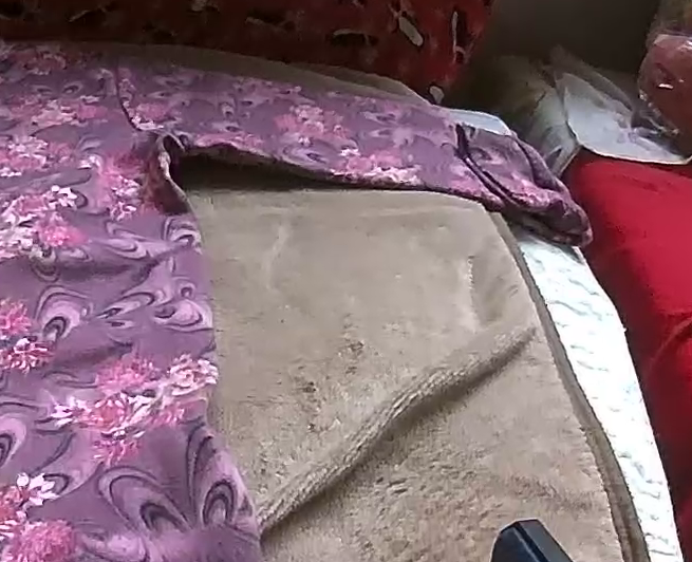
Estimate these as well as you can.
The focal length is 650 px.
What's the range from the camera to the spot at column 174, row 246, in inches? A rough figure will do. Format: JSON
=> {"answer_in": 13}
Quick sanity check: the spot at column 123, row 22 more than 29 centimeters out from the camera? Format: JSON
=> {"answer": true}
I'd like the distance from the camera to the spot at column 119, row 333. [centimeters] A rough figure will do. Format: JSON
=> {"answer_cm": 27}
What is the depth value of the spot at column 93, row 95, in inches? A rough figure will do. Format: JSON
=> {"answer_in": 18}
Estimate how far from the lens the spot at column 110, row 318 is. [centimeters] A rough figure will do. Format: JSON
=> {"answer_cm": 28}
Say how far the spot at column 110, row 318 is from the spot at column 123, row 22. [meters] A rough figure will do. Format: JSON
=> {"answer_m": 0.47}
